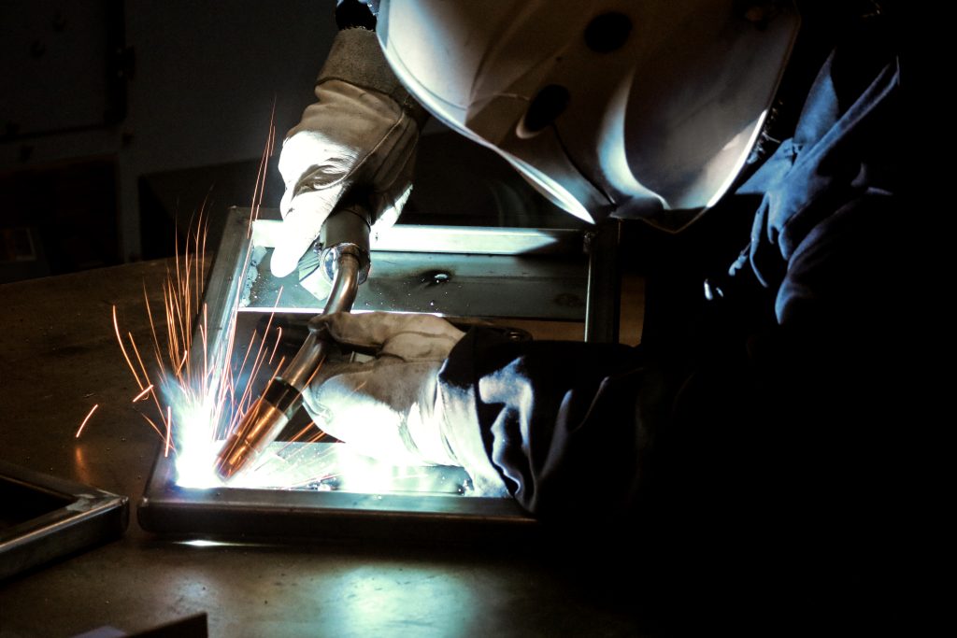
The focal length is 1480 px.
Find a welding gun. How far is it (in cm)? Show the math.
Pixel: (315, 349)
Opposite edges: (227, 479), (366, 205)
Span in the image = sqrt((366 - 227)^2 + (479 - 205)^2) = 307 px
Actual span ≈ 26.0 cm
Depth = focal length * actual span / span in the image = 1480 * 26.0 / 307 = 125.3 cm
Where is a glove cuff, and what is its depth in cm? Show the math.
Pixel: (367, 70)
Opposite edges: (332, 41), (427, 117)
Span in the image = sqrt((427 - 332)^2 + (117 - 41)^2) = 122 px
Actual span ≈ 12.2 cm
Depth = focal length * actual span / span in the image = 1480 * 12.2 / 122 = 148.0 cm
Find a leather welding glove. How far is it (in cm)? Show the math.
Pixel: (348, 146)
Opposite edges: (284, 276), (378, 42)
Span in the image = sqrt((378 - 284)^2 + (276 - 42)^2) = 252 px
Actual span ≈ 25.1 cm
Depth = focal length * actual span / span in the image = 1480 * 25.1 / 252 = 147.4 cm
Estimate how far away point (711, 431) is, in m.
1.112
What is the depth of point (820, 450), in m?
1.089
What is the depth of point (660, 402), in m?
1.133
